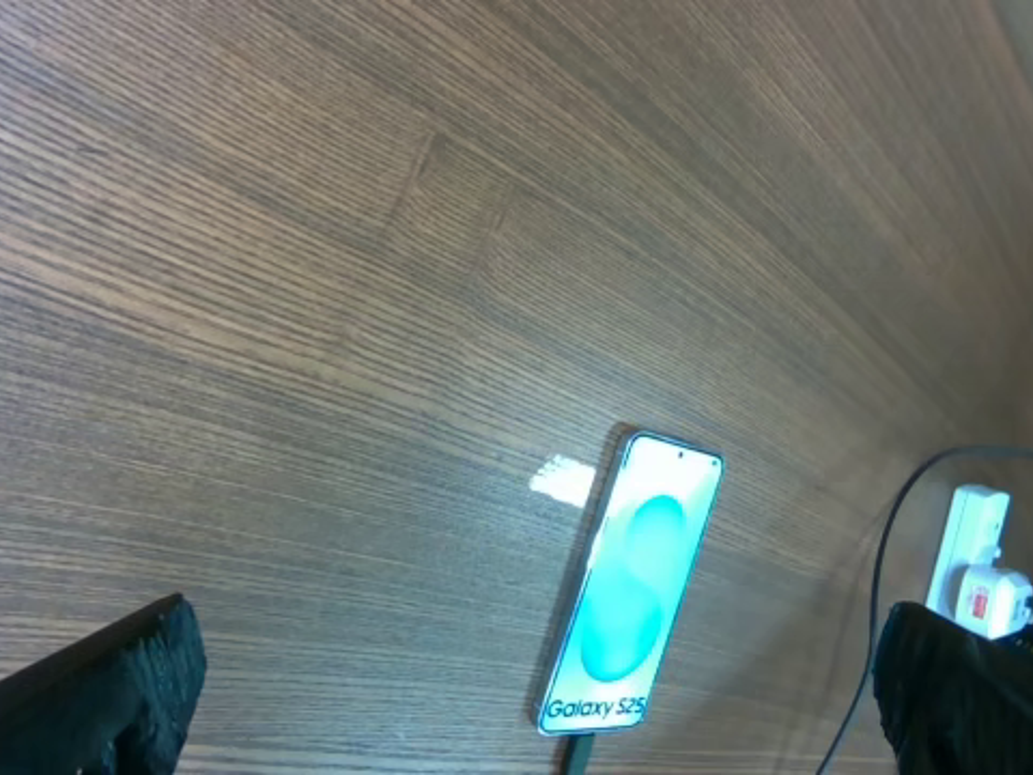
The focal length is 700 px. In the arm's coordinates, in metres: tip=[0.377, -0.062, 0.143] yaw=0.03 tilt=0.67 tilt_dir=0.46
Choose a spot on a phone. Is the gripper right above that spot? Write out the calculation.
Phone: pixel (666, 476)
Where the gripper would land: (253, 414)
Gap right in the picture ~ 0.181 m
Gap up in the picture ~ -0.051 m
Picture right, in the arm's axes = (cos(yaw), sin(yaw)) = (cos(0.03), sin(0.03)) = (1.000, 0.030)
Picture up, in the arm's axes = (-sin(yaw), cos(yaw)) = (-0.030, 1.000)
Move = gap right * picture right + gap up * picture up = 0.181 * (1.000, 0.030) + (-0.051) * (-0.030, 1.000) = (0.183, -0.046) m
Goal = tip + move = (0.377, -0.062) + (0.183, -0.046) = (0.560, -0.108) m
Distance to move = sqrt(0.183**2 + (-0.046)**2) = 0.189 m
Lined up (within 0.02 m)? 0.189 >= 0.02, so no
